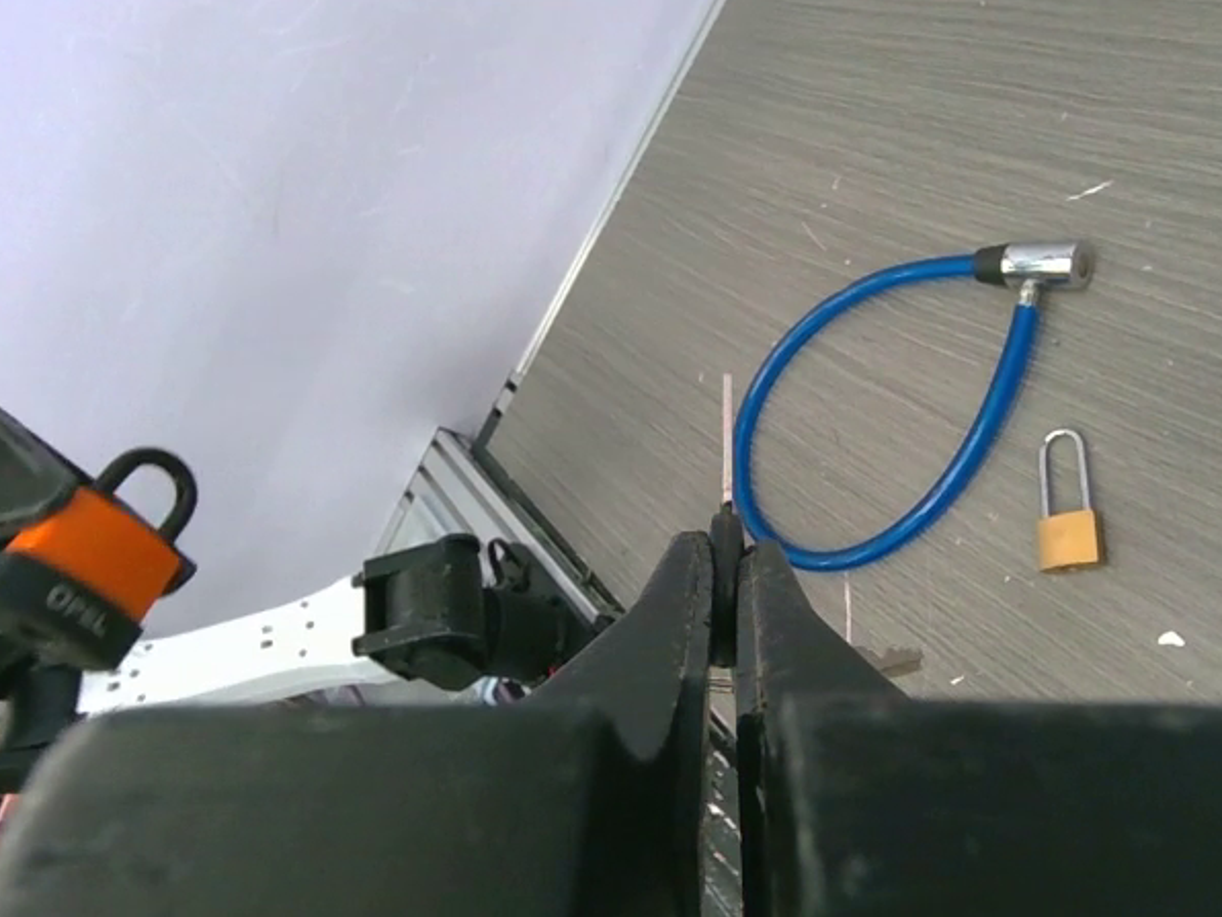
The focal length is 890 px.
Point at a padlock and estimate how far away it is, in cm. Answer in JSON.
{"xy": [66, 591], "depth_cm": 26.9}
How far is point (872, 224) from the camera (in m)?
0.581
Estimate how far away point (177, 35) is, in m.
0.639
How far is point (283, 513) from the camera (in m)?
0.836
